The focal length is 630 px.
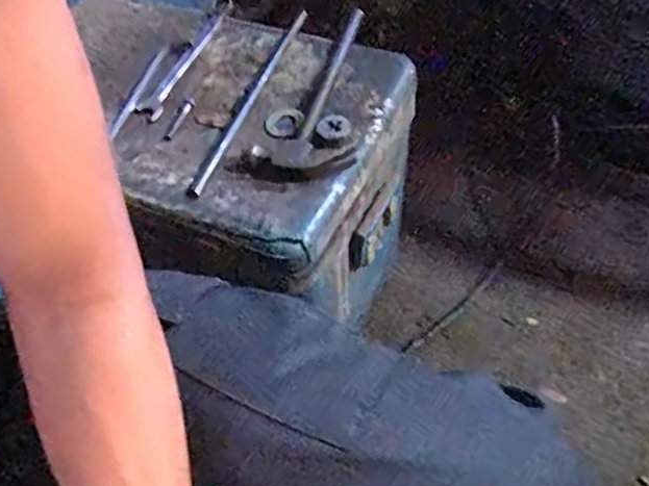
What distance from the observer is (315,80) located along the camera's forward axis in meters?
0.722

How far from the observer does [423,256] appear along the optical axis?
41.32 inches

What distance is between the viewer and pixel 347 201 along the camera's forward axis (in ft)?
2.080

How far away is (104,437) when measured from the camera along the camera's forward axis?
0.317 meters

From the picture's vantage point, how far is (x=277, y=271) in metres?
0.594

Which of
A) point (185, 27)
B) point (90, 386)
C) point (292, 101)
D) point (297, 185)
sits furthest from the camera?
point (185, 27)

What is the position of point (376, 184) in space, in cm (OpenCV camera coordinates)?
(5.8, -6.6, 70.9)

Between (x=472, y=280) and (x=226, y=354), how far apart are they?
436 mm

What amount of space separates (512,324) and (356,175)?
1.481 feet

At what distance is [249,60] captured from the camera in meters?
0.757

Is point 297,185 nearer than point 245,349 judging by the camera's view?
Yes

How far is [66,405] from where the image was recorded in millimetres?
322

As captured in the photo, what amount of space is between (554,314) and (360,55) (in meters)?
0.491

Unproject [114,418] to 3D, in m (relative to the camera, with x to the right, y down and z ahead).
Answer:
(-0.107, 0.089, 0.319)

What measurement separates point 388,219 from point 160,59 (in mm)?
356

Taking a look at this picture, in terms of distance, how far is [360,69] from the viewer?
2.368 feet

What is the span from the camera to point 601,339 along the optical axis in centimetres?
93.2

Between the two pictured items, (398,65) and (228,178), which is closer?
(228,178)

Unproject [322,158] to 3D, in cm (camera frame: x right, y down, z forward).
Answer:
(-0.2, -8.4, 62.3)

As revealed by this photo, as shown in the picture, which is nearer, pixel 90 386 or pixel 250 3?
pixel 90 386

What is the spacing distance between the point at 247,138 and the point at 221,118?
0.060 m

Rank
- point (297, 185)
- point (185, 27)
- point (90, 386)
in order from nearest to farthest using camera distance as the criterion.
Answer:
point (90, 386), point (297, 185), point (185, 27)

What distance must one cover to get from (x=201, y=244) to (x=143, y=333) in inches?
11.16
